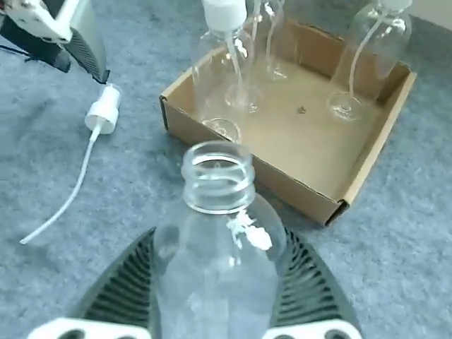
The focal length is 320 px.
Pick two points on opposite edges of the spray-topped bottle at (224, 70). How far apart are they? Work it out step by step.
Real size ≈ 3.9 cm
Endpoints: (193, 74), (251, 67)
Size in pixels = √((251 - 193)² + (74 - 67)²) = 58 px
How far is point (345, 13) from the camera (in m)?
0.38
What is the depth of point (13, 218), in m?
0.22
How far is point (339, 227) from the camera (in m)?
0.23
